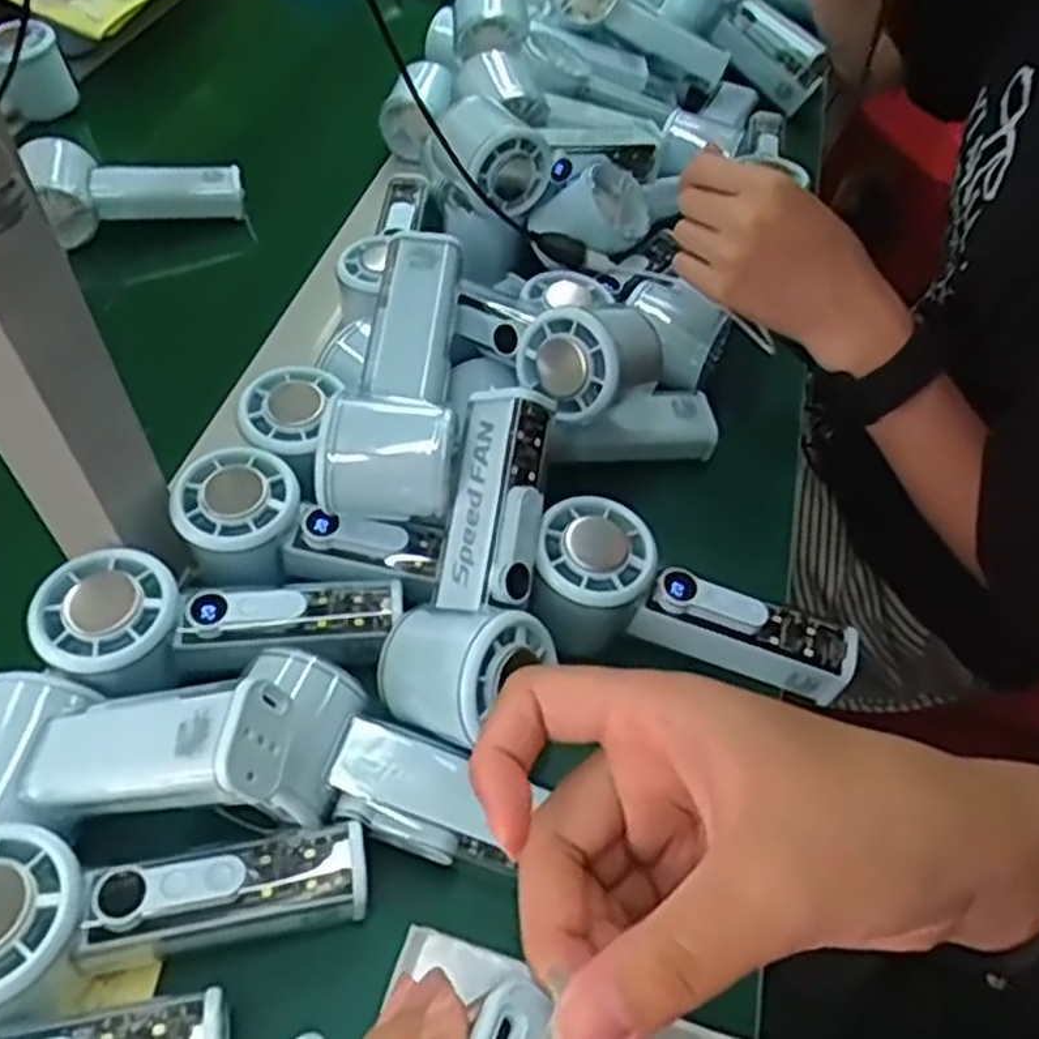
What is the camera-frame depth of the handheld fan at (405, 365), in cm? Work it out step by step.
Edges: (401, 232), (380, 519)
True size across the line of sight ≈ 14.1 cm
Apparent size = sqrt((401 - 380)^2 + (519 - 232)^2) = 288 px
Focal length ≈ 880 px
Distance from the camera = focal length * true size / apparent size = 880 * 14.1 / 288 = 43.1 cm
